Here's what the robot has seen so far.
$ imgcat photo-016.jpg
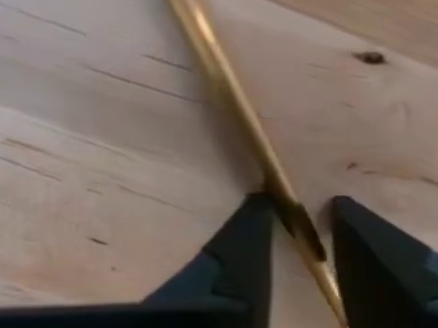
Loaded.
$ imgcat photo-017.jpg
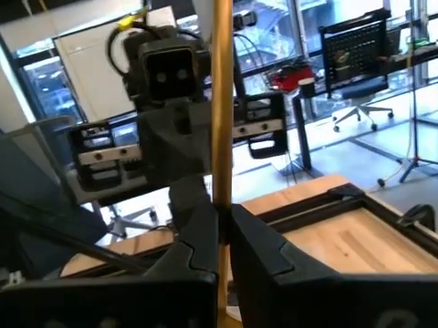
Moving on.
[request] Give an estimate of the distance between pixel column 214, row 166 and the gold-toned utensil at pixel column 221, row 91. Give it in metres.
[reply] 0.023
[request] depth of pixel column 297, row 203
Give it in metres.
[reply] 0.712
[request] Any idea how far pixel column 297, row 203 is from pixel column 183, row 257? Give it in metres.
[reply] 0.680
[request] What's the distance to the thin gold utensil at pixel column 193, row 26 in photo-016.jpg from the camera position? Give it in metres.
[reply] 0.084
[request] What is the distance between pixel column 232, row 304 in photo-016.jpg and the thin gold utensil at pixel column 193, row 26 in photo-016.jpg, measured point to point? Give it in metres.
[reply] 0.052
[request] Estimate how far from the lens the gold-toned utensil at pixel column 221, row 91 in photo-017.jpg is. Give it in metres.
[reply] 0.089
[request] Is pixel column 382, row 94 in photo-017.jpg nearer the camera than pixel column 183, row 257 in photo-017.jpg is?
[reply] no
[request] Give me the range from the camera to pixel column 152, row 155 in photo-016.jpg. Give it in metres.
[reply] 0.094
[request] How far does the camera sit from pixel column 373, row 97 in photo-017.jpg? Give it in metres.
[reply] 3.537
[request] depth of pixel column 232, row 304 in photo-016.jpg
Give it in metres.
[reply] 0.058
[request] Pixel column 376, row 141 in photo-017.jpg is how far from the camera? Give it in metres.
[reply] 3.020
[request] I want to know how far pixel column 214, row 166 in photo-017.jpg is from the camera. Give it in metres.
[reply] 0.095
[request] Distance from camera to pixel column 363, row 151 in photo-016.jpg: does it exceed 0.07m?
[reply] yes
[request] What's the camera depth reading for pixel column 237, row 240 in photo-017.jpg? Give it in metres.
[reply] 0.083
